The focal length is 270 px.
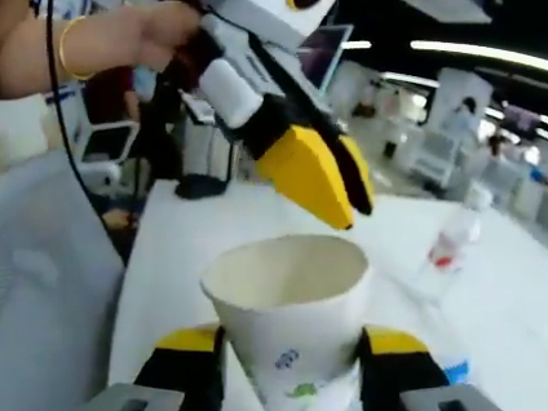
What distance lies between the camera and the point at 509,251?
52.9 cm

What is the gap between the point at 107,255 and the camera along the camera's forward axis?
270 mm

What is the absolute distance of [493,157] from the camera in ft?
6.89

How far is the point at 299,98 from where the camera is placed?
15.4cm

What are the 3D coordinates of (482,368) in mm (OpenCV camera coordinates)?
(254, 203, 218)

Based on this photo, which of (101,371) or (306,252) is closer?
(306,252)

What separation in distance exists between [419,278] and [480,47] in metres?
4.57

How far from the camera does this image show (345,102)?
4.82 meters

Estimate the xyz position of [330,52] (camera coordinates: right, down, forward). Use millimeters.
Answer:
(121, -342, 535)

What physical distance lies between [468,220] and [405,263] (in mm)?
169

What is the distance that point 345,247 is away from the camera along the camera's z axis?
115mm

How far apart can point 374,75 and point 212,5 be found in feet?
17.37

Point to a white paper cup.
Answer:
[288,303]

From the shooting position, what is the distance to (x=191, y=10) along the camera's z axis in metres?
0.14

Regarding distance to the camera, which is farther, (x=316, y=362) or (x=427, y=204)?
(x=427, y=204)

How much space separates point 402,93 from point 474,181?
280.4cm

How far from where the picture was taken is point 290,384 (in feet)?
0.27

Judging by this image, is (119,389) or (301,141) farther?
(301,141)
